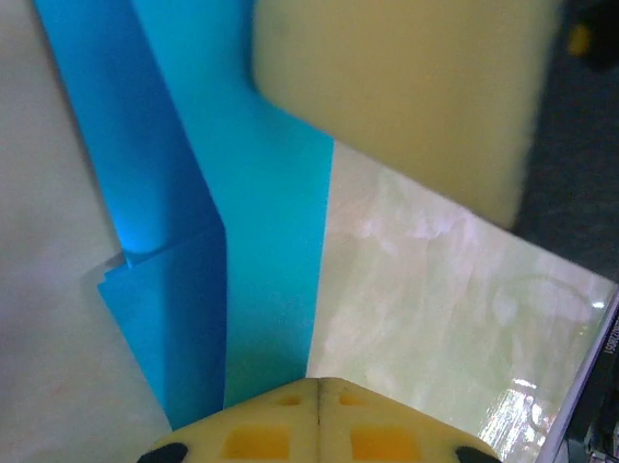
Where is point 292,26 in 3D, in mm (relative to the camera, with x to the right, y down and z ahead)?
(-2, -26, 54)

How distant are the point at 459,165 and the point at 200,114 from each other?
39 mm

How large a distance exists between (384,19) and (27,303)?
5.7 cm

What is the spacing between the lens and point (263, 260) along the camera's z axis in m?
0.075

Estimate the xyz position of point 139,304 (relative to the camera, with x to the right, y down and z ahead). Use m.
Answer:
(-0.026, 0.011, 0.066)

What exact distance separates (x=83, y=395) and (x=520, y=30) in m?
0.072

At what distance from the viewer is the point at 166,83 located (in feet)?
0.201

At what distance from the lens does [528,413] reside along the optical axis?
8.23 inches

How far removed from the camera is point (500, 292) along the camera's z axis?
0.557 ft

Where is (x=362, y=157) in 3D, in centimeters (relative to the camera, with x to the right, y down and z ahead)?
(1.3, -1.8, 10.3)

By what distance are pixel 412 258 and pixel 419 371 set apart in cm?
3.7

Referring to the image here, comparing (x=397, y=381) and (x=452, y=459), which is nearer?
(x=452, y=459)

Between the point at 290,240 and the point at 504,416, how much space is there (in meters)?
0.163

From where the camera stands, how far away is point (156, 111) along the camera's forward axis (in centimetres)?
6.2

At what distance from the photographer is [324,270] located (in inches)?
3.85

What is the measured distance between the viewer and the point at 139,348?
0.067 m

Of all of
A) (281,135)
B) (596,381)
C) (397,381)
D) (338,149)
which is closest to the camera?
(281,135)

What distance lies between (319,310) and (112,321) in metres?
0.046

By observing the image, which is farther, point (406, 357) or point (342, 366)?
point (406, 357)

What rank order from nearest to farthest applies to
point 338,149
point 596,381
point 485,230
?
point 338,149
point 485,230
point 596,381

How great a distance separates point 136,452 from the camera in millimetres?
70

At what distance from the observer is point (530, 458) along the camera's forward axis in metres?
0.219

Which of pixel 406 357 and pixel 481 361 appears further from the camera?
pixel 481 361
